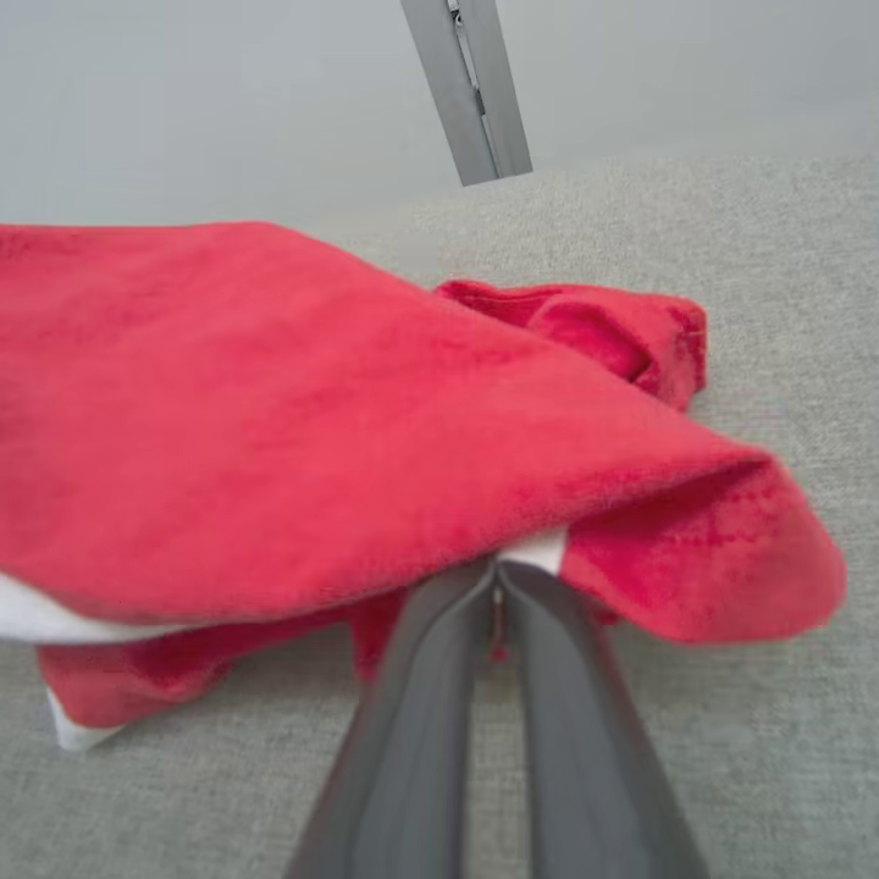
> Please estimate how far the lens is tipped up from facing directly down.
approximately 47 deg
